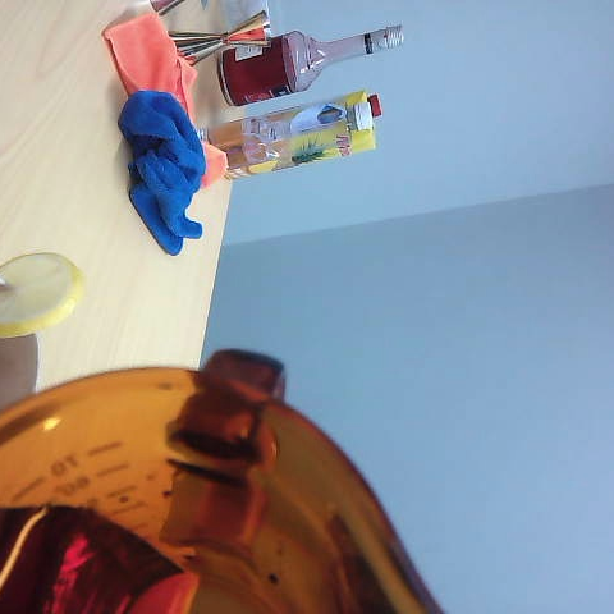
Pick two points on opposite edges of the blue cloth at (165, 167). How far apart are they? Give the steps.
Actual size ≈ 17.4 cm
Edge pixels: (154, 91), (178, 252)
Size in the image = sqrt((178 - 154)^2 + (252 - 91)^2) = 163 px
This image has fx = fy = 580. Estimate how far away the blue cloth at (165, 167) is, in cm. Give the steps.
Depth = focal length * actual size / size in the image = 580 * 17.4 / 163 = 61.9 cm
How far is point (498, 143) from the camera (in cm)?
205.4
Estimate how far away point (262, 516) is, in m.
0.09
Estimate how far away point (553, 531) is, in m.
1.49
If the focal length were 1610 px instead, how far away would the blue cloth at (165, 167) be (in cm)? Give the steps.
Depth = focal length * actual size / size in the image = 1610 * 17.4 / 163 = 171.9 cm
